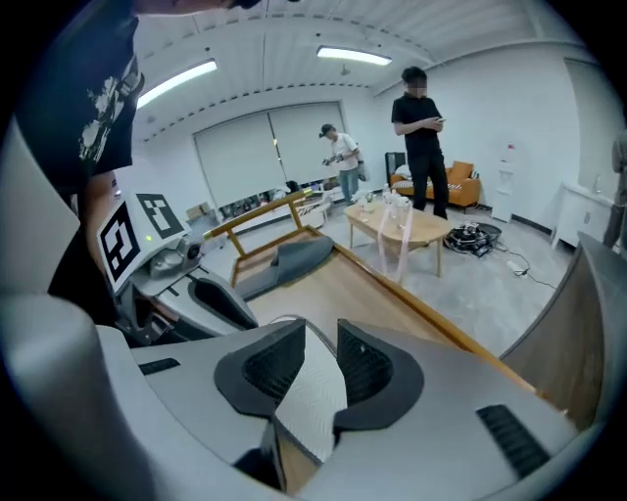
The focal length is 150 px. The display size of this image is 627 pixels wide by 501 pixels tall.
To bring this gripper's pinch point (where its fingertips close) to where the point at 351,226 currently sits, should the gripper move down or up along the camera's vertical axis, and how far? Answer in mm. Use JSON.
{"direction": "up", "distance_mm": 294}

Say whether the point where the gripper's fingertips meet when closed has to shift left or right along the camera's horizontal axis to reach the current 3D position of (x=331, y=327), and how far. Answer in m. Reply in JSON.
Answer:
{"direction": "right", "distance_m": 0.022}

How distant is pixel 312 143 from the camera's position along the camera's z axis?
9.734 feet

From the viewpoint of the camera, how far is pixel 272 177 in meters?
3.08

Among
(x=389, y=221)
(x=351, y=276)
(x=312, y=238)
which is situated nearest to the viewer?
(x=351, y=276)

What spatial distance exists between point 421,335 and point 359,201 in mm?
1017

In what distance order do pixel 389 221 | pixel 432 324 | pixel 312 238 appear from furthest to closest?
pixel 389 221, pixel 312 238, pixel 432 324

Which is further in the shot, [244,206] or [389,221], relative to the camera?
[244,206]

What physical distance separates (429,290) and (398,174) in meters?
2.89

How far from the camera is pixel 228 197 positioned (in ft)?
9.63

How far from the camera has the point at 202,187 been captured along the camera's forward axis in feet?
8.40

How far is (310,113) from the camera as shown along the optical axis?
2.63 meters

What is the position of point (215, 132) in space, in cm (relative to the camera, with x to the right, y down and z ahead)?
(-226.4, -250.1, 226.1)

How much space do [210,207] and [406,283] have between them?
3716 mm

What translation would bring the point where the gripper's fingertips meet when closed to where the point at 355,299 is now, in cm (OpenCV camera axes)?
(6.2, 2.8, 12.3)

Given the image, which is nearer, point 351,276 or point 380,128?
point 351,276

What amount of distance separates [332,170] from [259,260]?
11.683 ft

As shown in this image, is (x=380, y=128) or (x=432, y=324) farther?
(x=380, y=128)

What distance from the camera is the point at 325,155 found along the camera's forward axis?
10.394 ft

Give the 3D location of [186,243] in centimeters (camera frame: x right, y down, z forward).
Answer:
(-14.6, -0.7, 12.8)

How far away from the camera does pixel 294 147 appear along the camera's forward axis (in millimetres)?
2908

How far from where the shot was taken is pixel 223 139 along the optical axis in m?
2.39

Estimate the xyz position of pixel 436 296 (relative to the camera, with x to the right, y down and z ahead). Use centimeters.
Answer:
(80.5, 32.6, 86.1)

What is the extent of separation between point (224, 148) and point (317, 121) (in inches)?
84.35

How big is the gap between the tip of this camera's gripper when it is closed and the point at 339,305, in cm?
13.4

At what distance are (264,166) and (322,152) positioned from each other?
4.583 feet

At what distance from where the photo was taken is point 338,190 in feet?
11.58
